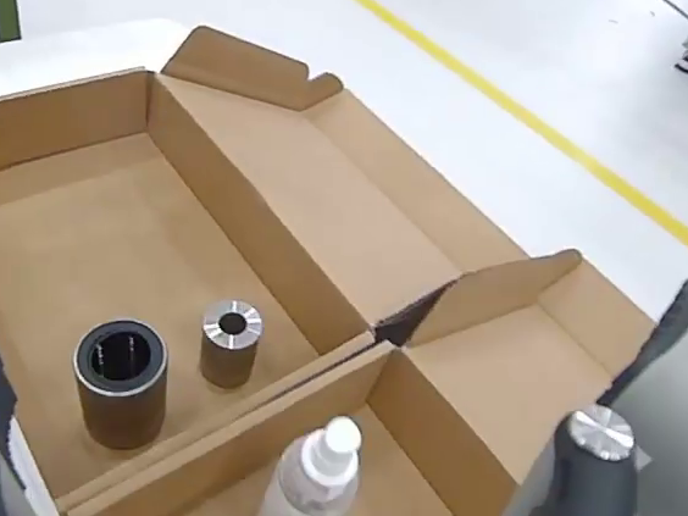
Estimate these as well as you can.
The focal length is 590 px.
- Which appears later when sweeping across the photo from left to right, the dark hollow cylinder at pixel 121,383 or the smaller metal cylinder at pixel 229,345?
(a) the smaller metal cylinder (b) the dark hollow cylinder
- a
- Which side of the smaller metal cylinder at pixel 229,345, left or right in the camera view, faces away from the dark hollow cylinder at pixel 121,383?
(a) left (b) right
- b
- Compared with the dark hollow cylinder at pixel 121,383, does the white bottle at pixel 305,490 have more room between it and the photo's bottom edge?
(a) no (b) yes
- a
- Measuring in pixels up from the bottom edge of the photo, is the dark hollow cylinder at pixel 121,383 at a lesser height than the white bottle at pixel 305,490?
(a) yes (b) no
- b
